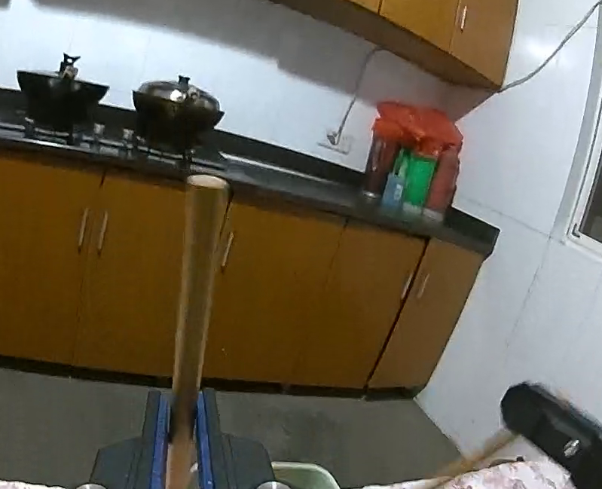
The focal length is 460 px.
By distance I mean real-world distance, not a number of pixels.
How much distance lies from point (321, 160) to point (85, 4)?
3.989 feet

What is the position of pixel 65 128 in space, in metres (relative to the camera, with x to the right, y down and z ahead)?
(-0.718, -0.383, 1.294)

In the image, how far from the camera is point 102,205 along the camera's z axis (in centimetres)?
123.0

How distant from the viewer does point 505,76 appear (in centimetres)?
197.5

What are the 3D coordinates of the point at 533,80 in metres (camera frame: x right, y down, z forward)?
(1.089, -0.736, 1.824)

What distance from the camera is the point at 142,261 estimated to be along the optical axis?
1338 mm

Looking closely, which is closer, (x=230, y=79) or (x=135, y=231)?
(x=135, y=231)

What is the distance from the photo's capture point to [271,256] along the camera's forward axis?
4.983ft

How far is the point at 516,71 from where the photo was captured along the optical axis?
1915mm

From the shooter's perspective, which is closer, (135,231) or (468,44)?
(135,231)

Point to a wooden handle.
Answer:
(201,281)

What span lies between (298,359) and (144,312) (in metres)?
0.624

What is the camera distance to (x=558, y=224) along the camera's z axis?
1.686 m

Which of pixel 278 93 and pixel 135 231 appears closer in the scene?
pixel 135 231

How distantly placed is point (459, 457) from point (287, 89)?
173.1 centimetres

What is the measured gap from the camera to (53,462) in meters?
1.004

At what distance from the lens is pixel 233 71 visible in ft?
6.015

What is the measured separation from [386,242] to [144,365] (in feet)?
3.161
